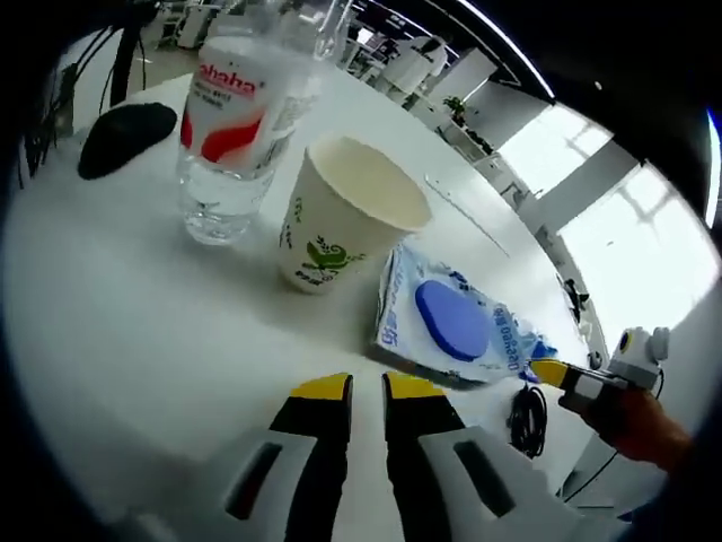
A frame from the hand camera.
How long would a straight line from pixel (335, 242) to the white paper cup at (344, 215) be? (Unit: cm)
1.7 centimetres.
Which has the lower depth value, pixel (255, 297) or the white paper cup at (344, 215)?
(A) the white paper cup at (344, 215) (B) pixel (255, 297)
A
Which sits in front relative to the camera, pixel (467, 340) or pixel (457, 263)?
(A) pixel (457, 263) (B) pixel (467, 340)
B
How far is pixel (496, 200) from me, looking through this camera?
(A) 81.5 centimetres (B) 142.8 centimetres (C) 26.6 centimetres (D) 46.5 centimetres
A
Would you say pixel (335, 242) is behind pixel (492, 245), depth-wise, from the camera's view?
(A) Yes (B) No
B
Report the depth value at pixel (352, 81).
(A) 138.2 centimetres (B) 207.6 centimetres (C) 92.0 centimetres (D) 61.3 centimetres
D
